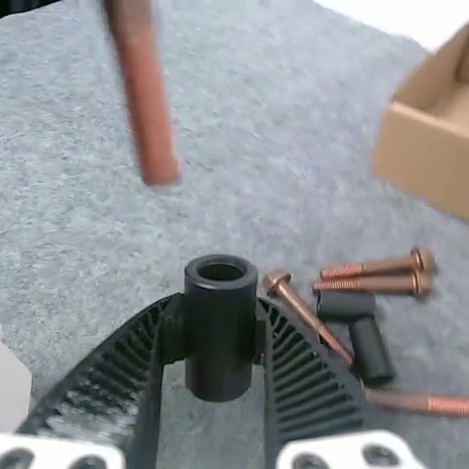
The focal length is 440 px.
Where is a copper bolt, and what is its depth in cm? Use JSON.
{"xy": [415, 283], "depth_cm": 28.1}
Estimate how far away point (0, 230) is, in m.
0.332
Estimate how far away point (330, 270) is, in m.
0.294
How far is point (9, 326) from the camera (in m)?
0.279
